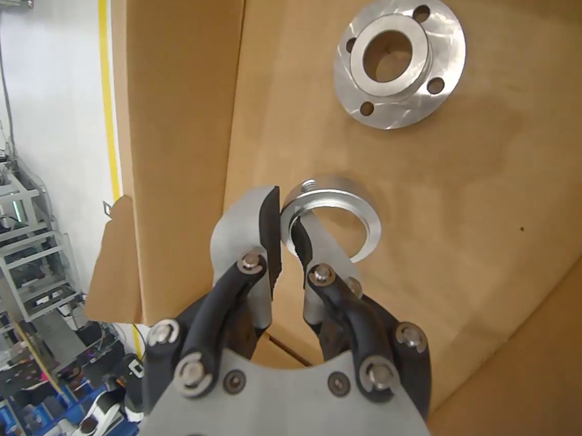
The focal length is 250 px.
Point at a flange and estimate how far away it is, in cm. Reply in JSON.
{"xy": [401, 110], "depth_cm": 11.2}
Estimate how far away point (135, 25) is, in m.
0.112
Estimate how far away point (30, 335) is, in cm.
274.3
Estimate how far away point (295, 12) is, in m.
0.128
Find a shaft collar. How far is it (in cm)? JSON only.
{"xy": [334, 188], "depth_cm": 11.2}
